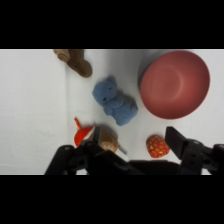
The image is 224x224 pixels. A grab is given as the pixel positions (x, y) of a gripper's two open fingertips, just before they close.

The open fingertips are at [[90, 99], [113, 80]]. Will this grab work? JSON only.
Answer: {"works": false, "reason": "off_balance"}

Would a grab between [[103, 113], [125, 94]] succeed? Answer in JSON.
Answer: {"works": true}

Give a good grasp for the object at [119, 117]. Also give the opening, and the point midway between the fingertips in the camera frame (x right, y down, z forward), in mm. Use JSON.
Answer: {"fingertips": [[102, 113], [125, 94]], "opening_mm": 90, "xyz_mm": [4, -28, 354]}

